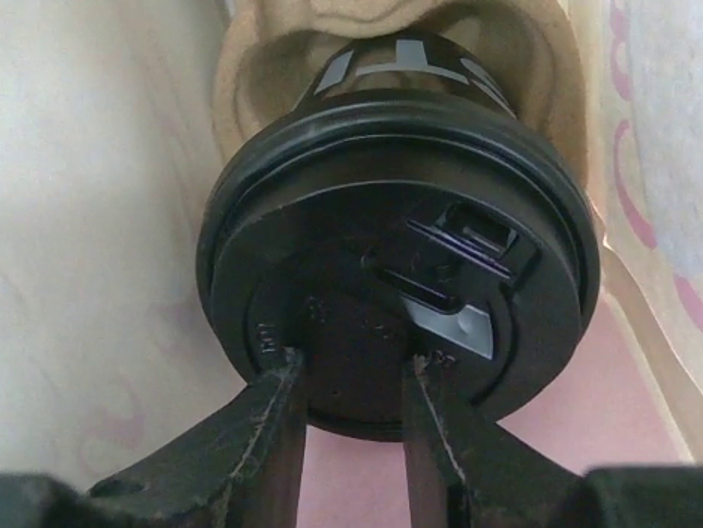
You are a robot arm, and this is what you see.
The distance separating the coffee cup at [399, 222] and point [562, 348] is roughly 2.1 inches.
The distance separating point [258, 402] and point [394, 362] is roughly 1.8 inches.
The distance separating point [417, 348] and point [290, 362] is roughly 1.2 inches.
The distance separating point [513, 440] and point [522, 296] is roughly 2.1 inches.
